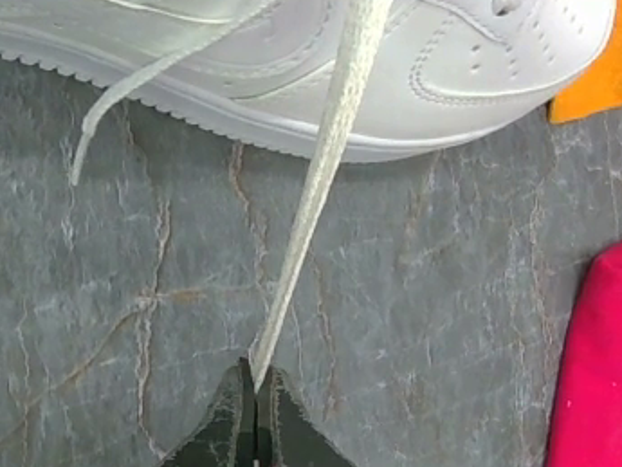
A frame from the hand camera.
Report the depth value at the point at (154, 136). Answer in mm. 207 mm
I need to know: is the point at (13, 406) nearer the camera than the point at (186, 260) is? yes
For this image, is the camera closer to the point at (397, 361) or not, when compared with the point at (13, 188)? no
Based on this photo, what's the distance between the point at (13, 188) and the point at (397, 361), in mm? 154 mm
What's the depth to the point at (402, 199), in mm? 266 mm
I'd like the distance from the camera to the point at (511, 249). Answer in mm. 305 mm
